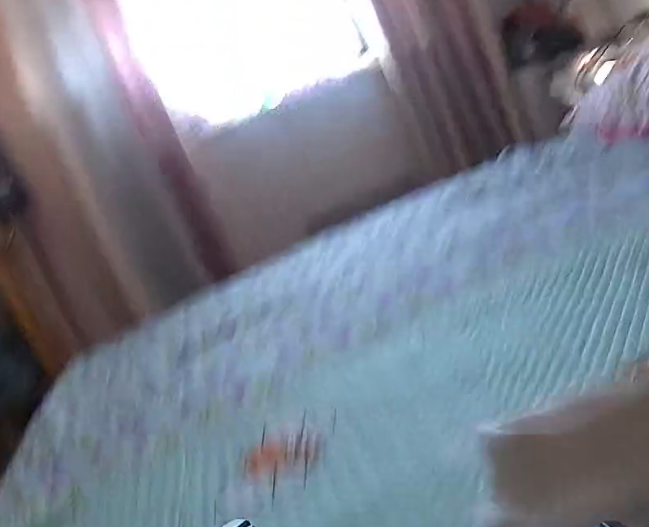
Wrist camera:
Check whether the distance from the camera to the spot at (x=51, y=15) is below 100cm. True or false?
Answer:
false
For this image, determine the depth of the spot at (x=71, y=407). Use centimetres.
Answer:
125.3
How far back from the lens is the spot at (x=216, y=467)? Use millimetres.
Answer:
745
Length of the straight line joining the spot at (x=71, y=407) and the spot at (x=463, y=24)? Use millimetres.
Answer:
2107
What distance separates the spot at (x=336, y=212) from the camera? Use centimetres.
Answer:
256.5
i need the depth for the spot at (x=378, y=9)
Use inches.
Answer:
95.4
